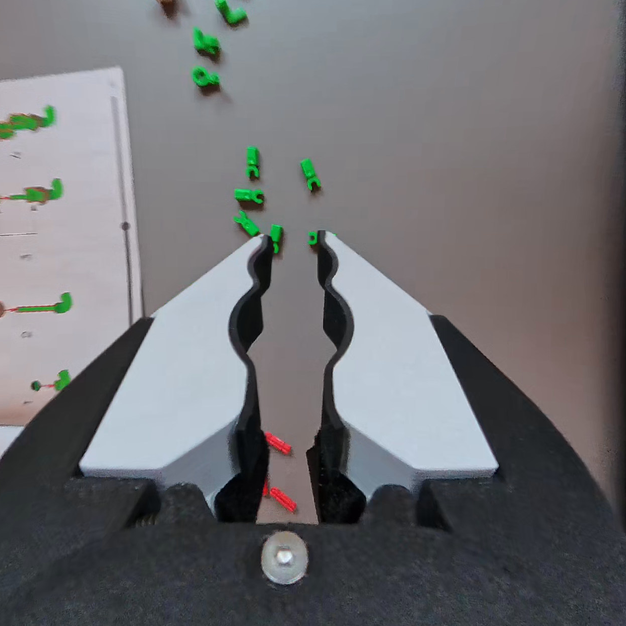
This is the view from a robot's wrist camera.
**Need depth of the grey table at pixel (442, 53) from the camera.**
Approx. 0.182 metres

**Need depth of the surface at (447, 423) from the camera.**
Approx. 0.074 metres

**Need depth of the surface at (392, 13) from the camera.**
Approx. 0.180 metres

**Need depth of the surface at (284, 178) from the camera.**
Approx. 0.199 metres

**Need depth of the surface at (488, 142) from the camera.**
Approx. 0.188 metres

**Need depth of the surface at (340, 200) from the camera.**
Approx. 0.199 metres

